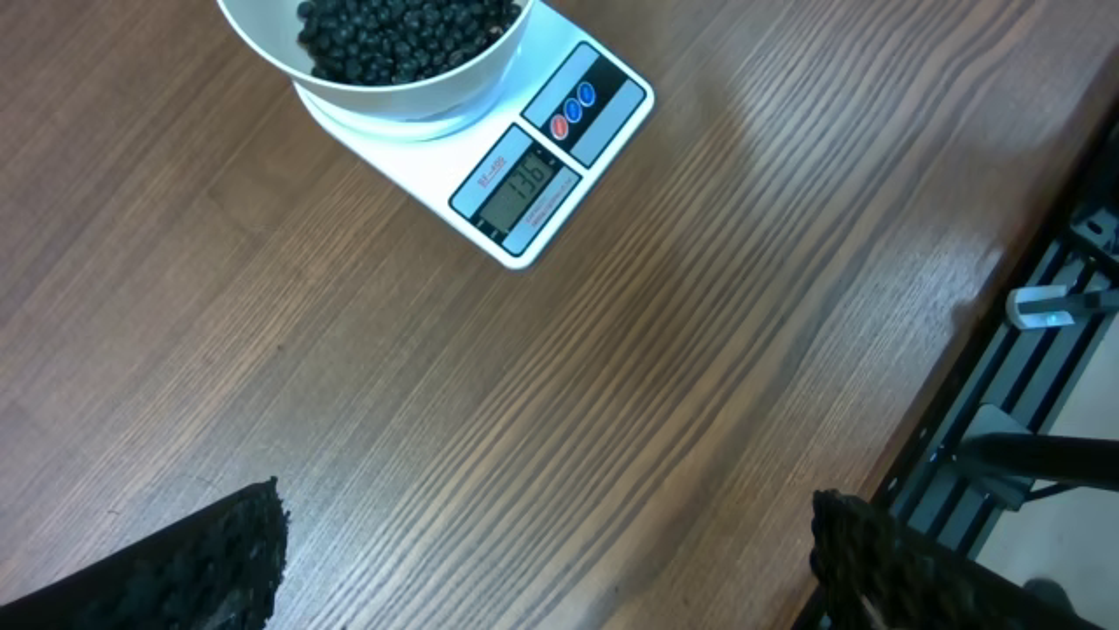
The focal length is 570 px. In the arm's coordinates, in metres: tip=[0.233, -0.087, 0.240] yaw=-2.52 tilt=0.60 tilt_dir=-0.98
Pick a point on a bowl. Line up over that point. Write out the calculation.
Bowl: at (413, 105)
Going straight down, the gripper lands at: (549, 433)
Error right in the picture: about -0.072 m
Error up in the picture: about 0.166 m
Picture right, in the arm's axes = (cos(yaw), sin(yaw)) = (cos(-2.52), sin(-2.52)) = (-0.813, -0.582)
Picture up, in the arm's axes = (-sin(yaw), cos(yaw)) = (0.582, -0.813)
Move = error right * picture right + error up * picture up = -0.072 * (-0.813, -0.582) + 0.166 * (0.582, -0.813) = (0.155, -0.093) m
Goal = tip + move = (0.233, -0.087) + (0.155, -0.093) = (0.388, -0.180) m
Length of the move = sqrt(0.155^2 + (-0.093)^2) = 0.181 m
Lined up already (within 0.02 m)? 0.181 >= 0.02, so no
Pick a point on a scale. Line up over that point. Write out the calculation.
Scale: at (502, 163)
Going straight down, the gripper lands at: (549, 433)
Error right in the picture: about -0.031 m
Error up in the picture: about 0.161 m
Picture right, in the arm's axes = (cos(yaw), sin(yaw)) = (cos(-2.52), sin(-2.52)) = (-0.813, -0.582)
Picture up, in the arm's axes = (-sin(yaw), cos(yaw)) = (0.582, -0.813)
Move = error right * picture right + error up * picture up = -0.031 * (-0.813, -0.582) + 0.161 * (0.582, -0.813) = (0.119, -0.113) m
Goal = tip + move = (0.233, -0.087) + (0.119, -0.113) = (0.352, -0.200) m
Length of the move = sqrt(0.119^2 + (-0.113)^2) = 0.164 m
Lined up already (within 0.02 m)? 0.164 >= 0.02, so no
